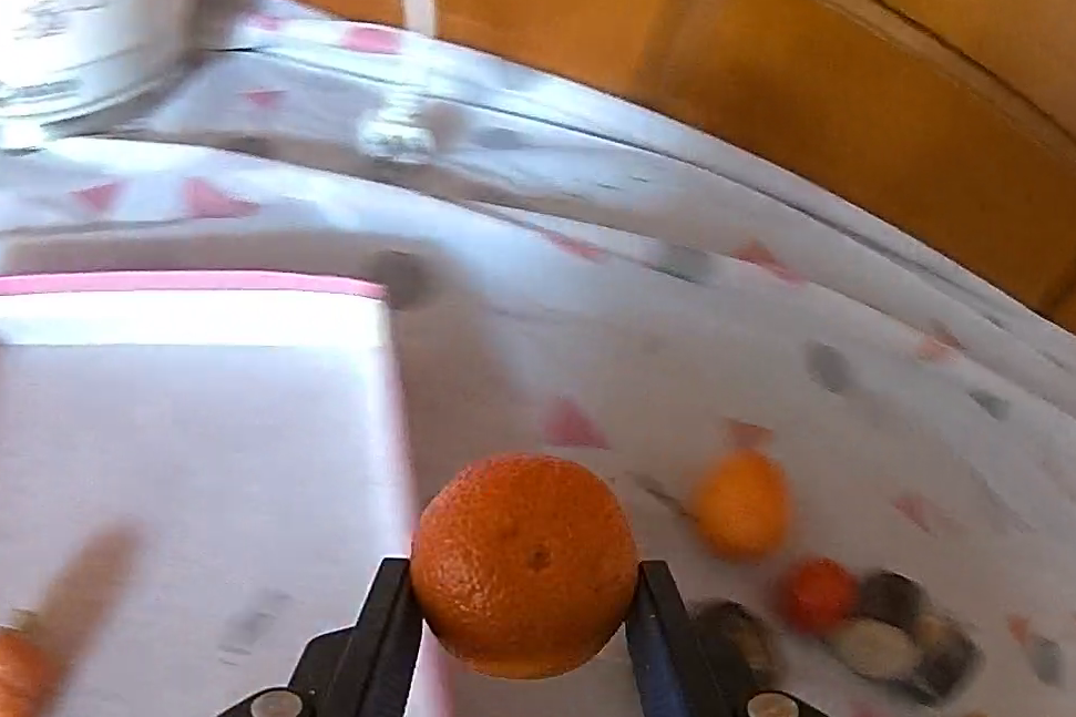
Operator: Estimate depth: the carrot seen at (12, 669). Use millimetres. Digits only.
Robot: 127
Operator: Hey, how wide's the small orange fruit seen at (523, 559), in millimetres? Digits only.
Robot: 35
